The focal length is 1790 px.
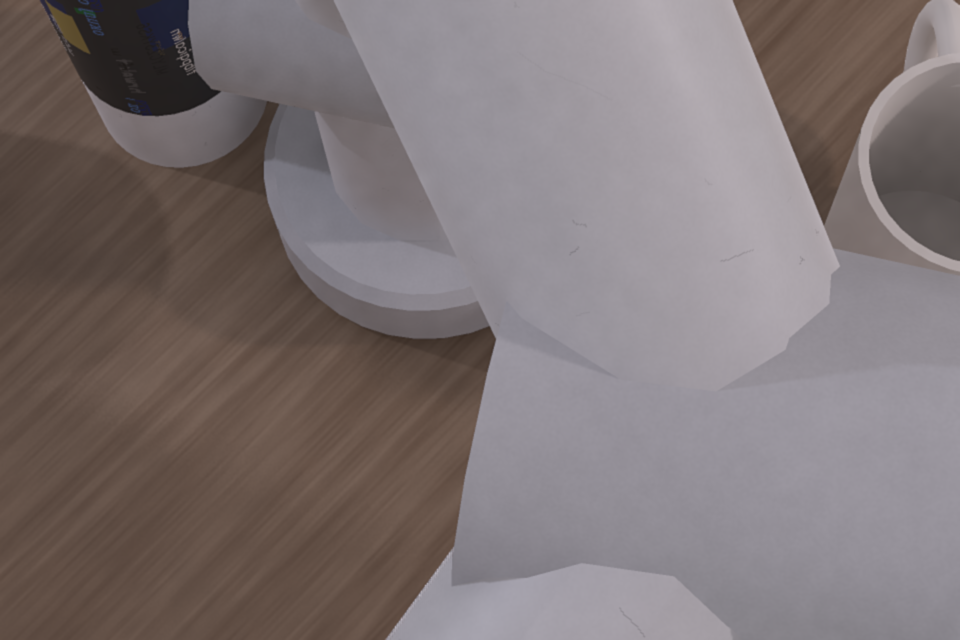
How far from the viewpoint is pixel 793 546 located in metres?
0.292

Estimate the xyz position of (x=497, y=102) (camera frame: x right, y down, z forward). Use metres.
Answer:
(0.003, -0.034, 0.279)

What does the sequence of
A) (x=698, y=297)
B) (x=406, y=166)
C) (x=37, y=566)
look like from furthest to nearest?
1. (x=37, y=566)
2. (x=406, y=166)
3. (x=698, y=297)

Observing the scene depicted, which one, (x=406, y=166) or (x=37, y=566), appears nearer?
(x=406, y=166)

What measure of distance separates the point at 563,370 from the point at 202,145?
335 millimetres

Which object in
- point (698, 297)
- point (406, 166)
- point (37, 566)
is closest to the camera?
point (698, 297)

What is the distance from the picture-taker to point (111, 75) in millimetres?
556

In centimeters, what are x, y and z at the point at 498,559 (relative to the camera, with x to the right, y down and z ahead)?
(0.3, 4.1, 30.5)

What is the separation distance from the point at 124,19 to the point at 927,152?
0.835 feet

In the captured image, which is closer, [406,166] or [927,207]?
[406,166]

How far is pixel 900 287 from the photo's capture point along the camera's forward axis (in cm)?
30.9

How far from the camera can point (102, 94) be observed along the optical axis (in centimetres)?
57.6

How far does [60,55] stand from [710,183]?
40.1 centimetres

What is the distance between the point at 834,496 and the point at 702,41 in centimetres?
7.6

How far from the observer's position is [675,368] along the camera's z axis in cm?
29.3

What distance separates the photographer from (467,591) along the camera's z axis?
1.024 feet

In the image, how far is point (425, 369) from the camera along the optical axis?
0.591 metres

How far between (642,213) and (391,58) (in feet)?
0.155

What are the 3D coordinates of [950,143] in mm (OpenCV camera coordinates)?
(149, -56, 566)

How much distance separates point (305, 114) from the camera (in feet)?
1.918

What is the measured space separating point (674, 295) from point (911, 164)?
31.6cm

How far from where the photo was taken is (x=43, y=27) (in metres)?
0.639
